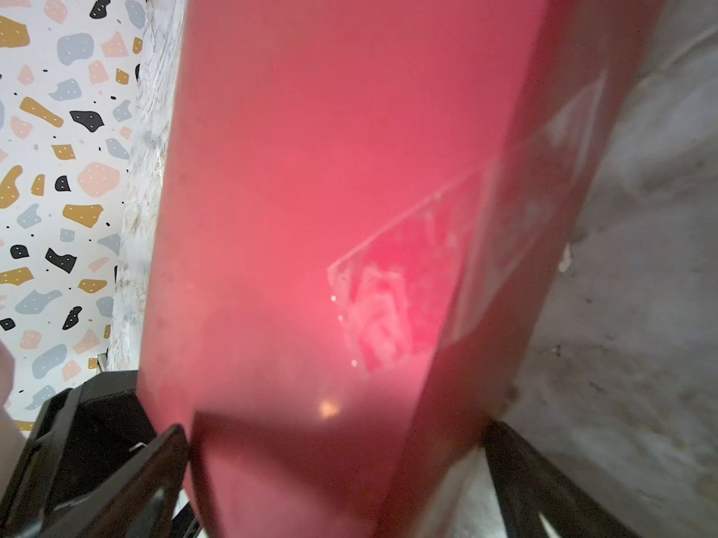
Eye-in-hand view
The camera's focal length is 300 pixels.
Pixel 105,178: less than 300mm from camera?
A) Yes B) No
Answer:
B
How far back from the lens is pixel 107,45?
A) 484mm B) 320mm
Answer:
A
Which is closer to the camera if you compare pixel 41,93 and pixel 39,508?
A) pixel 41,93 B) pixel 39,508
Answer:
B
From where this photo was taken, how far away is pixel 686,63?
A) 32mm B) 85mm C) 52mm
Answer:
B
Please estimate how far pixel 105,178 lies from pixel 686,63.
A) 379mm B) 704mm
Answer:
B
